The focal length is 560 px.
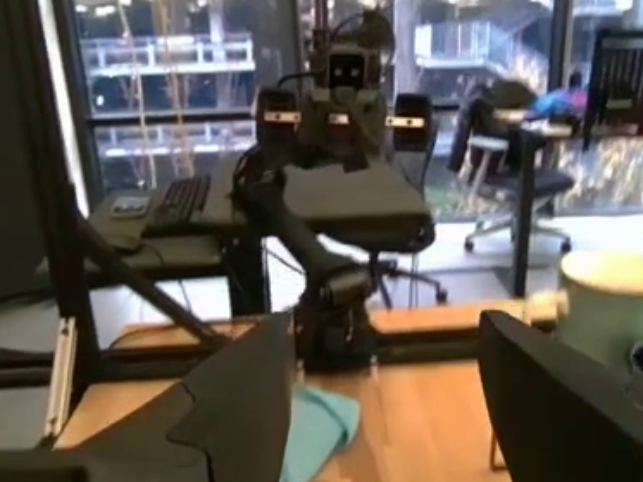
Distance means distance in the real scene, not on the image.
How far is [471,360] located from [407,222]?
37.0 centimetres

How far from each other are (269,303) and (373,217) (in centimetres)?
27.8

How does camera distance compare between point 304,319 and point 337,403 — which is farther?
point 304,319

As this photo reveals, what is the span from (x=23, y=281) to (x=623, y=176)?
13.411ft

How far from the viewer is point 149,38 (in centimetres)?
401.2

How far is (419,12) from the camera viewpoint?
407.9cm

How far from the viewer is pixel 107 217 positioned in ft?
4.683

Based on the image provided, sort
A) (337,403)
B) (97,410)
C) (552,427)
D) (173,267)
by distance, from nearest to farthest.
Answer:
(552,427), (337,403), (97,410), (173,267)

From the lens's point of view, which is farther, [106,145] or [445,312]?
[106,145]

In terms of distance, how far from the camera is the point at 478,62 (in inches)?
163.49

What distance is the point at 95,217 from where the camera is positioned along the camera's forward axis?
4.690 ft

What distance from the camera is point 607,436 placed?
6.3 cm

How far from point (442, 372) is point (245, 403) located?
804mm

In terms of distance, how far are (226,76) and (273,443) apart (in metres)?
4.206

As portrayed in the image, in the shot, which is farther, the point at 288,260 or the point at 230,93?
the point at 230,93

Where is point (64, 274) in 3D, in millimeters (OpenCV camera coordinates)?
(-355, 47, 780)

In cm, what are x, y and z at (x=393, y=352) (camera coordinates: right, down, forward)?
(11.3, 17.3, 86.7)

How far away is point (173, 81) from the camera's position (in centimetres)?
405.8

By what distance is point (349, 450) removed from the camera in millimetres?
677

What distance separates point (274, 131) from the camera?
617 millimetres

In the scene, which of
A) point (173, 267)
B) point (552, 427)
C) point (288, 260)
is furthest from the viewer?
point (173, 267)

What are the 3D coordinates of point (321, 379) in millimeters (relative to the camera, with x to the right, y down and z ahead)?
(1, 205, 825)

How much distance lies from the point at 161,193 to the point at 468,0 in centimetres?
329.7
